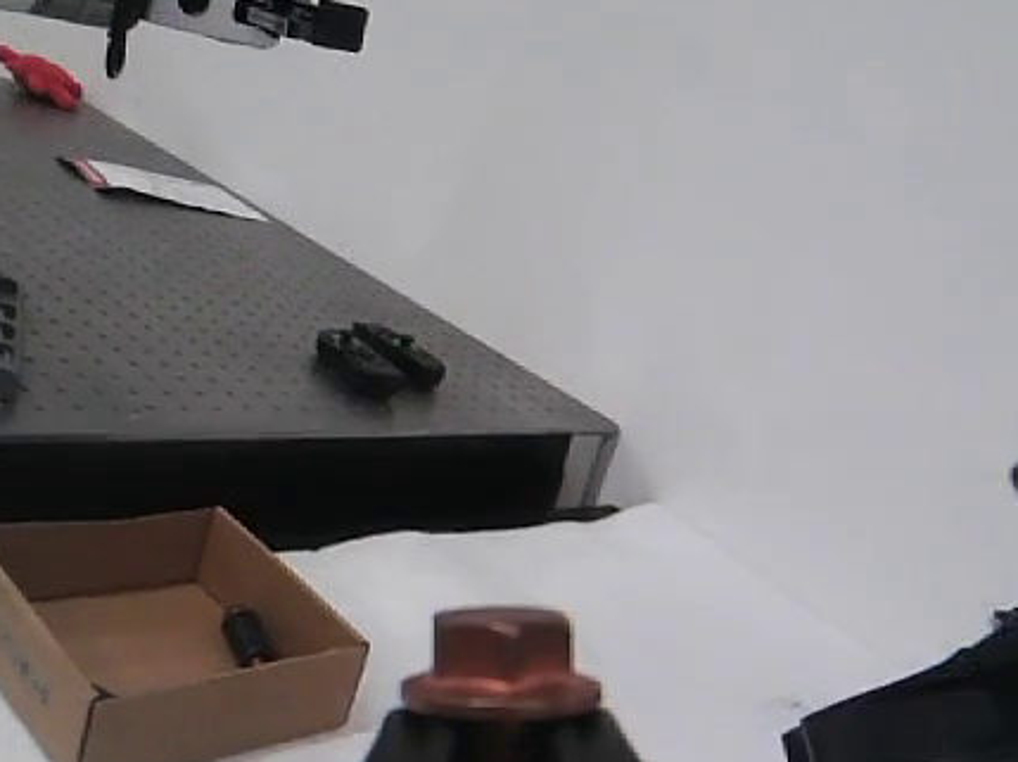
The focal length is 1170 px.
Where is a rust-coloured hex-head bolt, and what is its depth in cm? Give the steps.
Position in the image: (504, 661)
Opposite edges: (500, 608), (500, 718)
Size in pixels = 718 − 608 = 110 px
True size ≈ 1.0 cm
Depth = focal length × true size ÷ size in pixels = 1170 × 1.0 ÷ 110 = 10.6 cm
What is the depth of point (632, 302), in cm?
103.2
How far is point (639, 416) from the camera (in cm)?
103.4
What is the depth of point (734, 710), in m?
0.74
